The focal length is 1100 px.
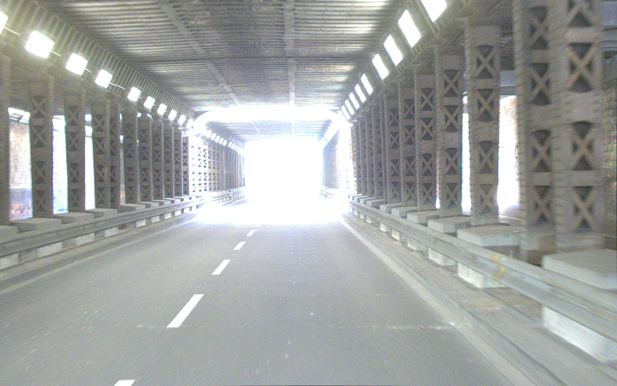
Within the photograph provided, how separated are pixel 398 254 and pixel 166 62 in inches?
471

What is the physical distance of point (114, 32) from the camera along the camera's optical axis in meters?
23.9

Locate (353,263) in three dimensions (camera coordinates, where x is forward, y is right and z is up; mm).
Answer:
(19498, 835, -1304)

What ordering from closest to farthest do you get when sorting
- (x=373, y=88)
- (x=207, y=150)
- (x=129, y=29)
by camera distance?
(x=129, y=29) < (x=373, y=88) < (x=207, y=150)

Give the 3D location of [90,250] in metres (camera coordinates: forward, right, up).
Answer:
(22.23, -4.35, -1.23)

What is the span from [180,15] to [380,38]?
5.72m

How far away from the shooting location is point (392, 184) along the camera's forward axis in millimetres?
34373

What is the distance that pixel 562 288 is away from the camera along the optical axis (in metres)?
8.78

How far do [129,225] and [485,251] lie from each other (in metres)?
16.9

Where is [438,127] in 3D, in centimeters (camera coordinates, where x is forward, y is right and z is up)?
(2217, 265, 123)

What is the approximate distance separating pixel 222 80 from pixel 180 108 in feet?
21.1

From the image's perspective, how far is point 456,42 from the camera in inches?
739

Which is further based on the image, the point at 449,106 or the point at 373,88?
the point at 373,88

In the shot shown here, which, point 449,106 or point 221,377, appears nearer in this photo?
point 221,377

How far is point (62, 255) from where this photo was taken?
20.6 metres

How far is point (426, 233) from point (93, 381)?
12067 millimetres

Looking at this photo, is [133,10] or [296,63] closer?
[133,10]

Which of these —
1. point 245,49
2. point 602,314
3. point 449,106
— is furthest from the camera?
point 245,49

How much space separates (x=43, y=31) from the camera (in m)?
20.0

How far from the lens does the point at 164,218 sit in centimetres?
3586

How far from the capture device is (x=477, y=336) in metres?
10.6

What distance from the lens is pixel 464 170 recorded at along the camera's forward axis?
61.7ft

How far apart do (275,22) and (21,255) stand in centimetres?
821
